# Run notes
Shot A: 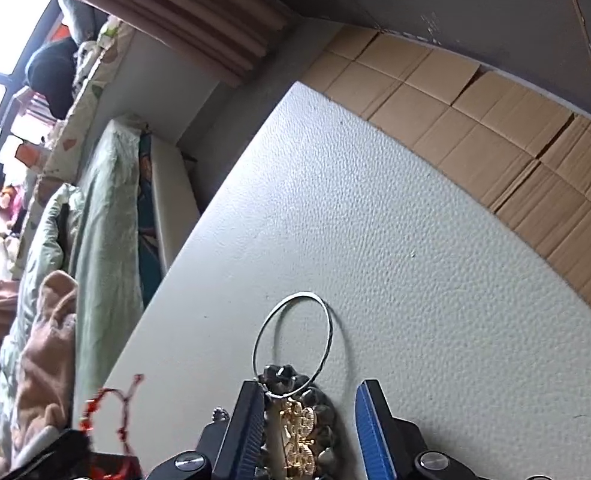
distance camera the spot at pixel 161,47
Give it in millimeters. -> It's about 1383 mm away.
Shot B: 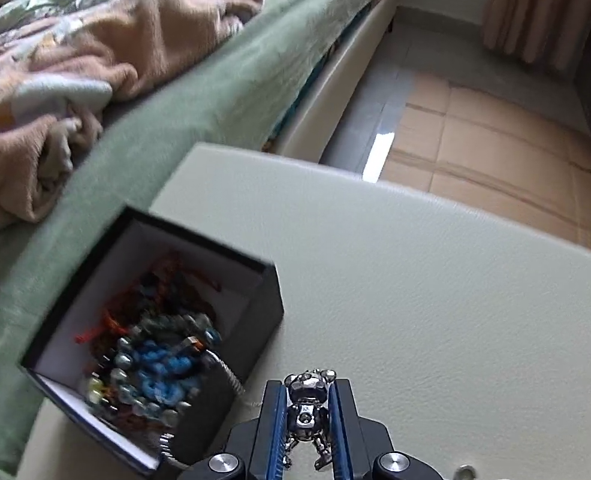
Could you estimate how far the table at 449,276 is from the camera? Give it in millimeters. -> The table at 449,276 sits about 227 mm away.
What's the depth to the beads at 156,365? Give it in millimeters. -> Somewhere near 172 mm.
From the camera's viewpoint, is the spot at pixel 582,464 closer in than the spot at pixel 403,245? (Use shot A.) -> Yep
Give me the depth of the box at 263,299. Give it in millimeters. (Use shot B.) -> I'd estimate 180 mm.
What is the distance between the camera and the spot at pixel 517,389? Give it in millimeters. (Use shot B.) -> Roughly 180 mm from the viewpoint.
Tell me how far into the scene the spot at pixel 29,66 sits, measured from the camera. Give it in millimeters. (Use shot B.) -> 346 mm from the camera.
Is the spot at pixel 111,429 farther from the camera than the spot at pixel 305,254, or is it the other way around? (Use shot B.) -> The spot at pixel 305,254 is the farther one.
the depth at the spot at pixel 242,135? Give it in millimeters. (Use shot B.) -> 410 mm from the camera.
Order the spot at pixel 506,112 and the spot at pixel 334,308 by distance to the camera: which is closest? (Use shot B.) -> Looks like the spot at pixel 334,308.
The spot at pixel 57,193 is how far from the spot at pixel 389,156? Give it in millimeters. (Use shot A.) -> 1194 mm or so.
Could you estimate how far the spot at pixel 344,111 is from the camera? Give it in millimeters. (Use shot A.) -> It's about 198 mm away.
